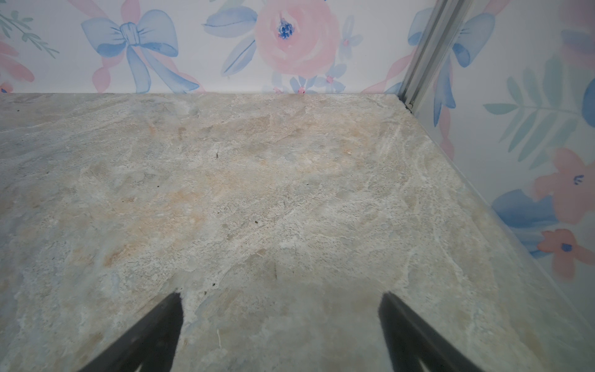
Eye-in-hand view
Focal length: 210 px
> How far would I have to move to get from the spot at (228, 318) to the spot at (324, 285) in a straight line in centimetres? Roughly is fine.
8
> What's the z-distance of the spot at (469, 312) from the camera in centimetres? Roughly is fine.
17
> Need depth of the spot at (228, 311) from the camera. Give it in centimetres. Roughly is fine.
16
